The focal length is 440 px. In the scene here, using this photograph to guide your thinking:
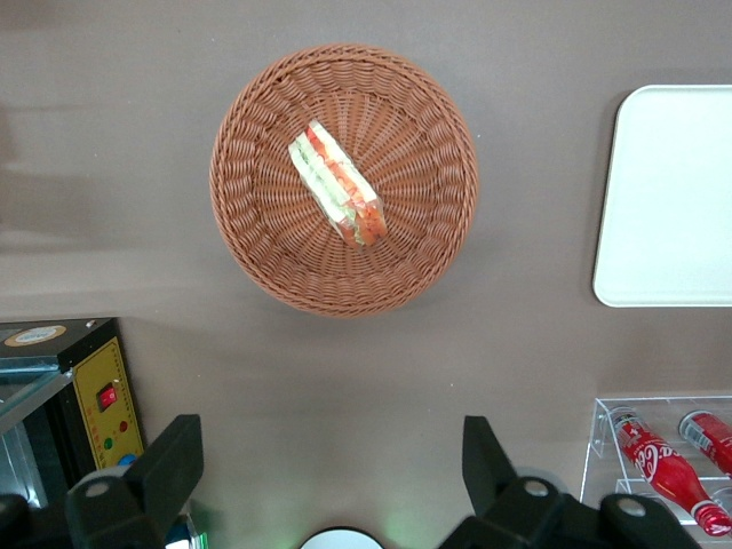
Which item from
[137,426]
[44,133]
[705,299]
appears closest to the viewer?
[44,133]

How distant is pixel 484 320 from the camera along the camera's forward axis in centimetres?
58.8

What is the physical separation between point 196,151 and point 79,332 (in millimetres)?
264

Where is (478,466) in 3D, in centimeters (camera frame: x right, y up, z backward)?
(3.1, -5.2, -12.4)

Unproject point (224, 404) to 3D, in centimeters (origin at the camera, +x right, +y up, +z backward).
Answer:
(-20.5, -17.5, -62.6)

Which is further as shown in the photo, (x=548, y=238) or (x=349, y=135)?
(x=548, y=238)

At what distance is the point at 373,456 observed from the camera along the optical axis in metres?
0.649

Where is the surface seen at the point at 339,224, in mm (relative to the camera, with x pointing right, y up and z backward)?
(-28, 53, -419)

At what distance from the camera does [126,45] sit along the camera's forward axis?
49.8cm

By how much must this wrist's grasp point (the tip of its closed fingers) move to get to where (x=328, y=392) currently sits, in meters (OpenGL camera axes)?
(-0.044, -0.105, -0.457)

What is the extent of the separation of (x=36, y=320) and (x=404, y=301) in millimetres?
495

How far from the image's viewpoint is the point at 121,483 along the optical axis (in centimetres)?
10.8

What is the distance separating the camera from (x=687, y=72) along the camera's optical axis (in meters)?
0.502

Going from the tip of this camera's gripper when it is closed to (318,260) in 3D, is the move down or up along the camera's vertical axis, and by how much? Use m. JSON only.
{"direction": "up", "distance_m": 0.078}

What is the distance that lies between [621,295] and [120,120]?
2.159 ft

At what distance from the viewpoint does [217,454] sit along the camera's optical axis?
0.650 metres

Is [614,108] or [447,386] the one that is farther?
[447,386]

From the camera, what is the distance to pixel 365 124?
509 mm

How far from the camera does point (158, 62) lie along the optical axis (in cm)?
50.3

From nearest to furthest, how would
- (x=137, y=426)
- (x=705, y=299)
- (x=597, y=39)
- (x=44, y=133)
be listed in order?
(x=597, y=39), (x=44, y=133), (x=705, y=299), (x=137, y=426)

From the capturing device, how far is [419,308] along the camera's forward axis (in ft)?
1.916

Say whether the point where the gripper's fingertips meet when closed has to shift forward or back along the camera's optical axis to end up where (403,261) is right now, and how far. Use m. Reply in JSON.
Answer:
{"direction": "forward", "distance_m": 0.385}

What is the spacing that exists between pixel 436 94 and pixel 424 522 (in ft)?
1.998

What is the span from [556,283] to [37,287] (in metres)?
0.679

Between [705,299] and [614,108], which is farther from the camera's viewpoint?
[705,299]

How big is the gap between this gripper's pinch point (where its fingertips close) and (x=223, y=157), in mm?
391

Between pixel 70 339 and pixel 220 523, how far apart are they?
0.369 meters
